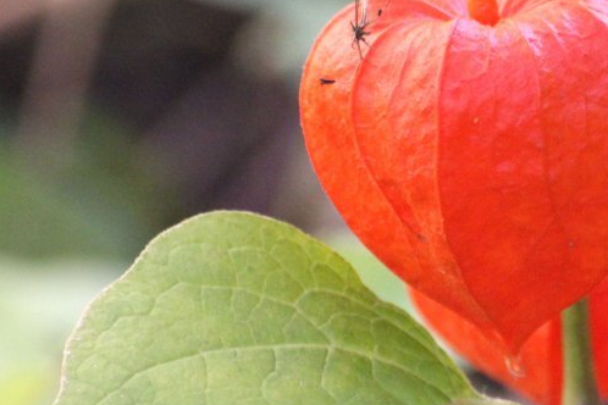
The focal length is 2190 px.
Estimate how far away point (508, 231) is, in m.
0.261
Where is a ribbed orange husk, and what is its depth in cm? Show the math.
Position in the image: (490, 138)
Endpoints: (366, 6), (607, 268)
Size in the image = sqrt((607 - 366)**2 + (268 - 6)**2) = 356 px
Physical size ~ 4.2 cm
Depth = focal length * physical size / size in the image = 2190 * 4.2 / 356 = 25.8 cm
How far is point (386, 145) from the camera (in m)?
0.259
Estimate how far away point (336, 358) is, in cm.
28.1
